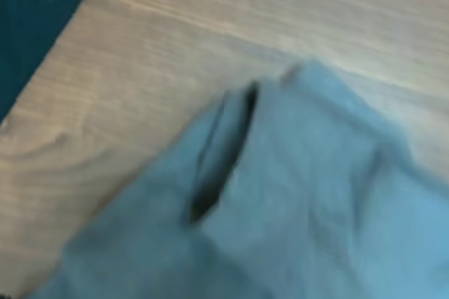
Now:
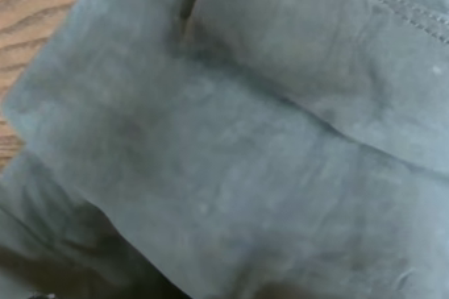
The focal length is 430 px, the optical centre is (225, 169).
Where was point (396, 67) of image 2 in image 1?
[332, 254]
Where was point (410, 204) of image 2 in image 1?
out of view
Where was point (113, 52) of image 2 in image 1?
[141, 212]
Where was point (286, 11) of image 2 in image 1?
[262, 205]
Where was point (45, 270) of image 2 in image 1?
out of view
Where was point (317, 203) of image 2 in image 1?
out of view
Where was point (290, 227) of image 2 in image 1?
out of view
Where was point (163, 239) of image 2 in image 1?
out of view
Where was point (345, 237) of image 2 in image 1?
out of view
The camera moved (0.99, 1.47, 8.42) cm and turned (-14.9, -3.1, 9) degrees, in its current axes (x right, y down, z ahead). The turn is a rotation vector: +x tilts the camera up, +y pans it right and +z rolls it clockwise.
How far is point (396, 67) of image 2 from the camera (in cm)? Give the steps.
Match in image 1: (332, 254)
Lens distortion: small
With the camera's turn undone = (332, 254) rotated by (14.9, 3.1, -9) degrees = (359, 122)
Disparity in y = 122 - 67 = 55 px
Pixels from centre = 122 - 169 = -47 px
Depth = (focal length * move down - pixels from centre * move ahead) / disparity = (430 * 1.47 - (-47) * 8.42) / 55 = (632.1 - (-395.74)) / 55 = 1027.84 / 55 = 18.7 cm
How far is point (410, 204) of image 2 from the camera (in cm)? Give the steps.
Match in image 1: out of view, so can't triangulate
Depth ~ 20.0 cm
